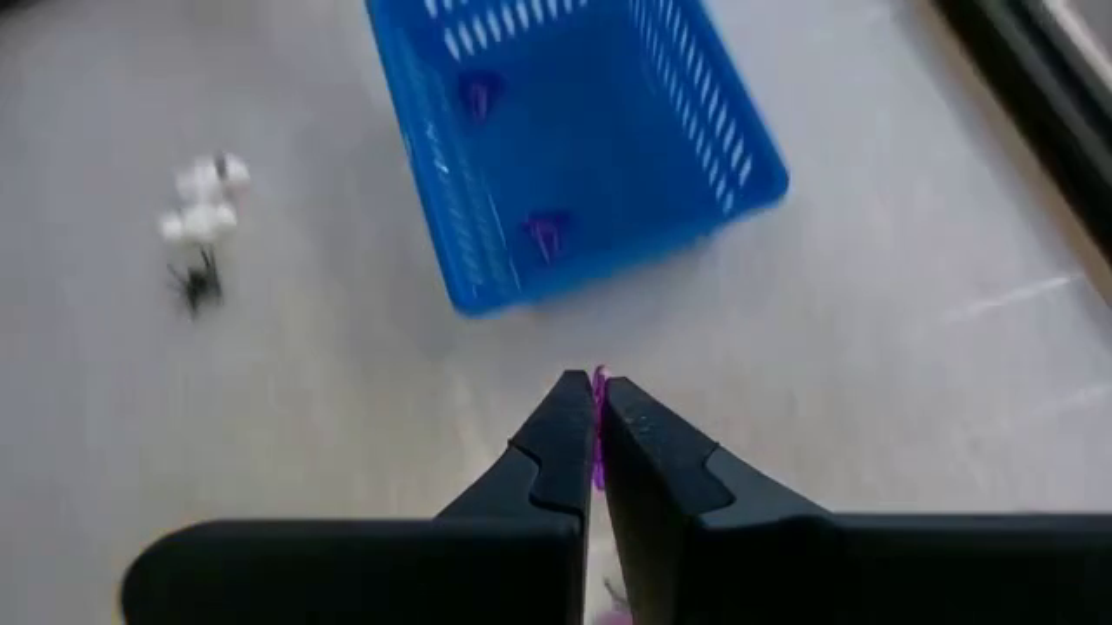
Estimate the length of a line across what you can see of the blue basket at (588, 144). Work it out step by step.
Real size ≈ 11.3 cm
Edge pixels: (410, 162), (733, 71)
Apparent size = √((733 − 410)² + (162 − 71)²) = 336 px
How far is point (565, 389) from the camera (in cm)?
9.7
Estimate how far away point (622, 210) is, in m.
0.239
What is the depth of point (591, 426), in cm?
8.2
